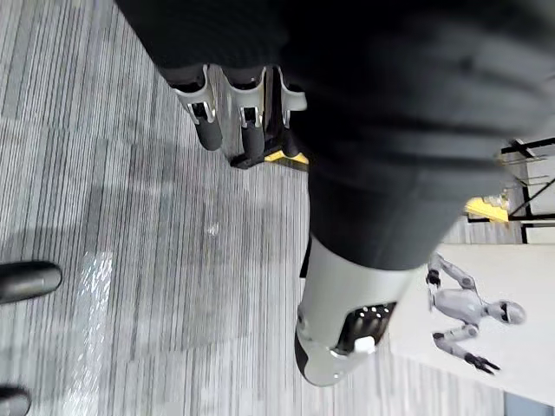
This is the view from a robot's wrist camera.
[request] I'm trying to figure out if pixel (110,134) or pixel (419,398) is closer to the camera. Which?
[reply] pixel (110,134)
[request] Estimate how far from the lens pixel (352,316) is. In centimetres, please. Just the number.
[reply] 8.4
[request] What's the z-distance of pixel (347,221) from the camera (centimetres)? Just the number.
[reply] 6.5
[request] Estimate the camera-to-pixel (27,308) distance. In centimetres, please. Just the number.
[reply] 44.3
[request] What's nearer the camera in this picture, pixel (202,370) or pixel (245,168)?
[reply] pixel (202,370)
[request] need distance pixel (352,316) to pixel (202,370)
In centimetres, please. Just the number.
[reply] 64.8
